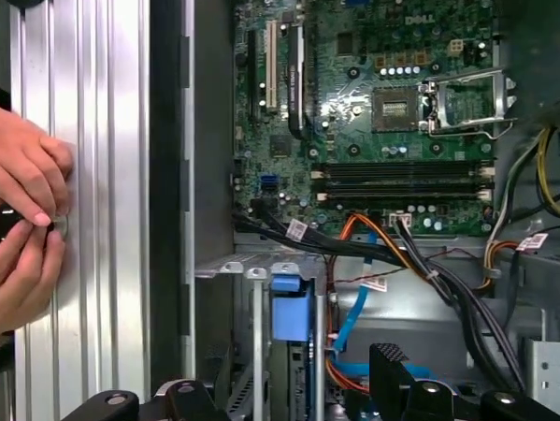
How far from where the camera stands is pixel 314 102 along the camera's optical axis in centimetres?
34.6

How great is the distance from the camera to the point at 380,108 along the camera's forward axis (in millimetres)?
354

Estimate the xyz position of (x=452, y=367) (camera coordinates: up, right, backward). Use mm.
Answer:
(-152, 167, -356)

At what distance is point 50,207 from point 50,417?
0.26 metres

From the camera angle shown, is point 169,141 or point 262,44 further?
point 262,44

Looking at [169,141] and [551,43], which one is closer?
[169,141]

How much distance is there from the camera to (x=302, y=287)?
23.5 cm

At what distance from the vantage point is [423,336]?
0.36 metres

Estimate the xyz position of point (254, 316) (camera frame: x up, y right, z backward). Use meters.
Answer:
(-0.067, -0.016, -0.234)

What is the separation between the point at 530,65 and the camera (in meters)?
0.28

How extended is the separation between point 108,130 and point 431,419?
0.44 meters

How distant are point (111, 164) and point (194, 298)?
0.27 meters

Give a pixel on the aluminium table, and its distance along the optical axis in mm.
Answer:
(102, 172), 432 mm

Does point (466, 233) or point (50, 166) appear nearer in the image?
point (466, 233)

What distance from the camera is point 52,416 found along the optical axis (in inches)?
17.21

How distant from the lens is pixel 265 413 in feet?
0.77

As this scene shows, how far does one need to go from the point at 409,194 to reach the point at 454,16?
0.17 meters

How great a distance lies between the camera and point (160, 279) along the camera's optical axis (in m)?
0.23
